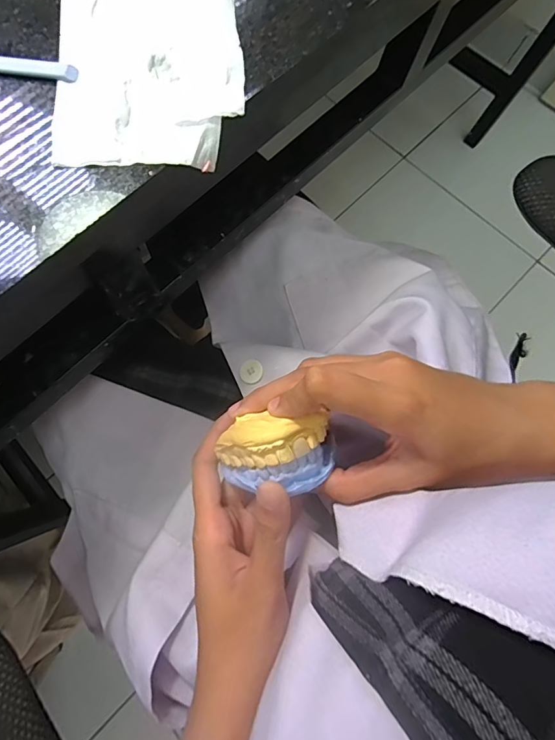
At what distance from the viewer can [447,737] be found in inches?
6.39

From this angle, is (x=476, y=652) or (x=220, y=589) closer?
(x=476, y=652)

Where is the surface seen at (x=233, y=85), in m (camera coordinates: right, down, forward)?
(-0.024, -0.150, 0.203)

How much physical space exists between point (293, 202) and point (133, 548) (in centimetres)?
34.1

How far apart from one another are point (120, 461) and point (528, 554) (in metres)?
0.293

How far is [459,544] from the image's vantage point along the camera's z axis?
0.185 m

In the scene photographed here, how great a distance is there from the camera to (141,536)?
0.357m

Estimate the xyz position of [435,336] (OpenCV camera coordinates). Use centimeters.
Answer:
(11.0, -2.9, 32.4)

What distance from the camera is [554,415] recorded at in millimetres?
245

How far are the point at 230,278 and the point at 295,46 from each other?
22.9 cm

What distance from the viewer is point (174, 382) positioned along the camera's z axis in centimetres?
38.8

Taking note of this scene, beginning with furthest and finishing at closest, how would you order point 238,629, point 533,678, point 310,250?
1. point 310,250
2. point 238,629
3. point 533,678

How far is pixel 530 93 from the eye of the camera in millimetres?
1124

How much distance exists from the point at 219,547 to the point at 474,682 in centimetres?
12.5

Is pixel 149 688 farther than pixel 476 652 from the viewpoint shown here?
Yes

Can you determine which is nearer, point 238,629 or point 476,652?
point 476,652

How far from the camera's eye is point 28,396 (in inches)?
11.52

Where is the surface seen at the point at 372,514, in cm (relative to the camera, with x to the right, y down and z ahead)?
(4.6, 7.0, 24.2)

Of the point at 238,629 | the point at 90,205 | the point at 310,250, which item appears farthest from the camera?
the point at 310,250

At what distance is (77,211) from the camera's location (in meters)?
0.187

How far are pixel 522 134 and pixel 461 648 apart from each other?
1425 millimetres

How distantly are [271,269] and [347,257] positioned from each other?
7.0 cm

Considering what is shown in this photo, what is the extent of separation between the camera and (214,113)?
198 mm
